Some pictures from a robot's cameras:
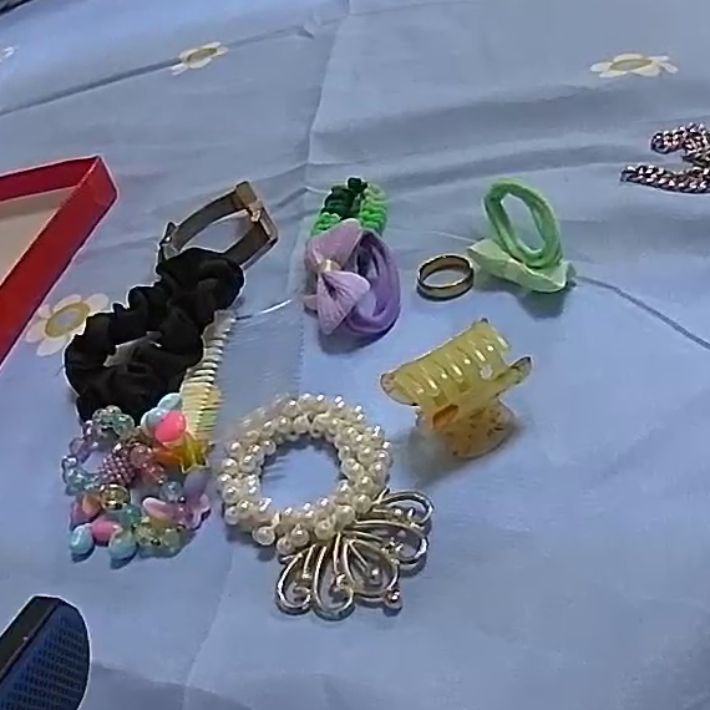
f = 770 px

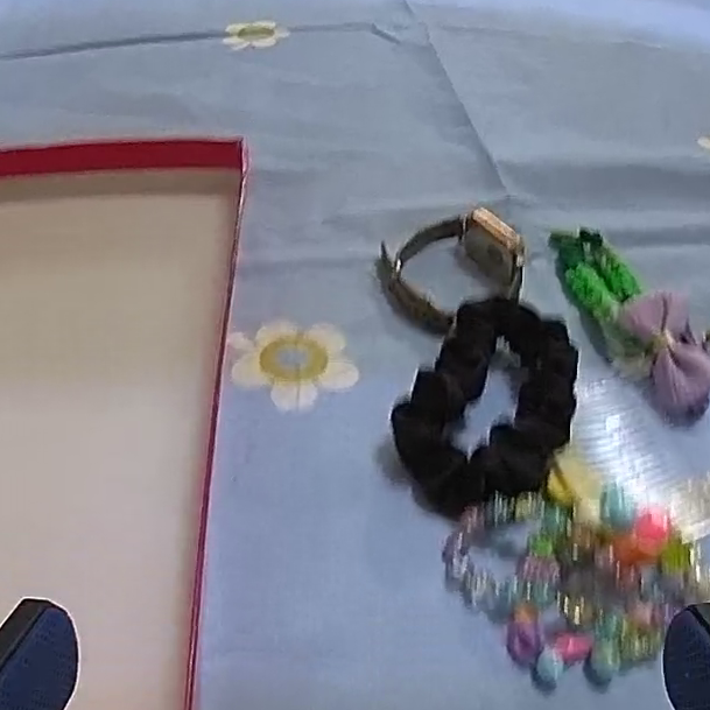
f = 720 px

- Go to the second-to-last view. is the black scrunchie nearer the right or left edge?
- Left
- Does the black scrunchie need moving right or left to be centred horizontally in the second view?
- Left
